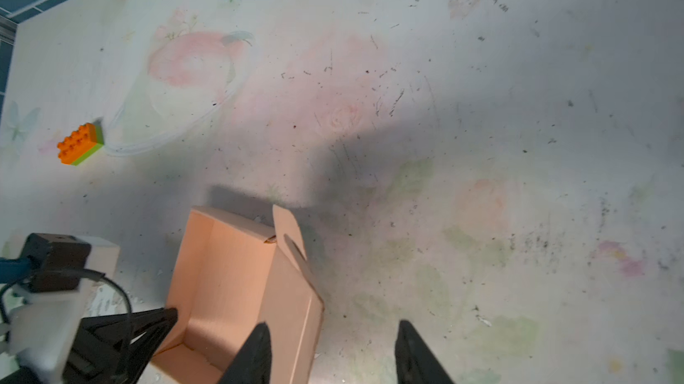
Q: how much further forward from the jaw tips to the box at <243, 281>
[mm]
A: approx. 161 millimetres
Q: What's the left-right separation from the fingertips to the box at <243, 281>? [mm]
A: left 89 millimetres
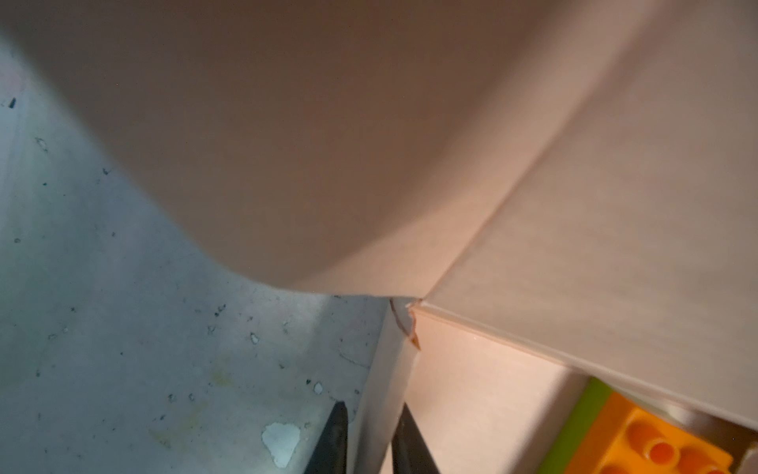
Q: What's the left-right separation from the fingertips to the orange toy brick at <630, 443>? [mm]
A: right 83 millimetres
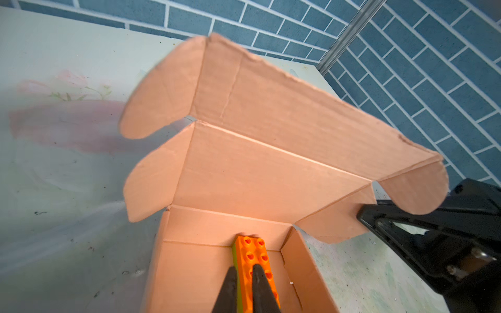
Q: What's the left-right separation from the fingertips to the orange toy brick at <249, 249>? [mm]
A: right 7 millimetres
